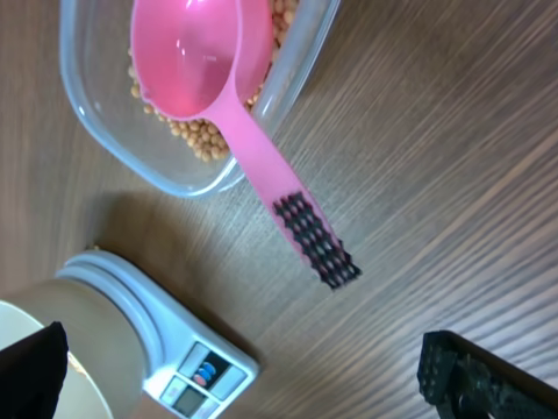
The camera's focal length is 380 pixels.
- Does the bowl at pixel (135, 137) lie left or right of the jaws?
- Left
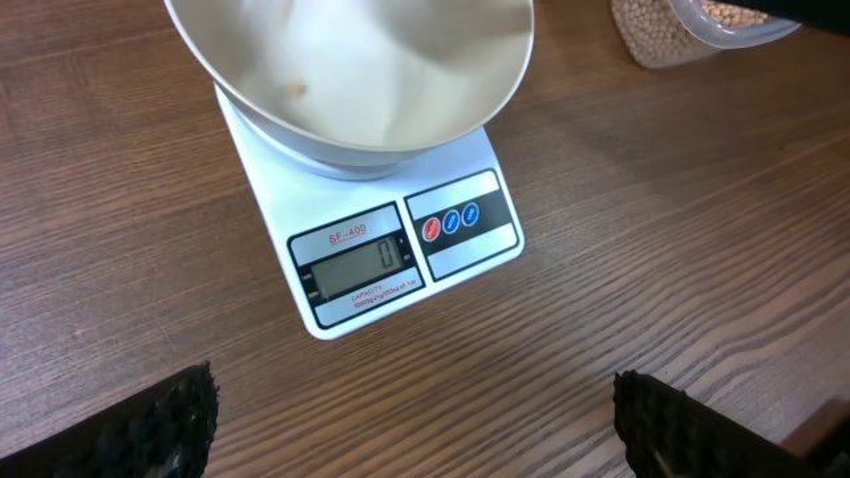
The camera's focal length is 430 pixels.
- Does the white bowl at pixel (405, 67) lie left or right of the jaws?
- Left
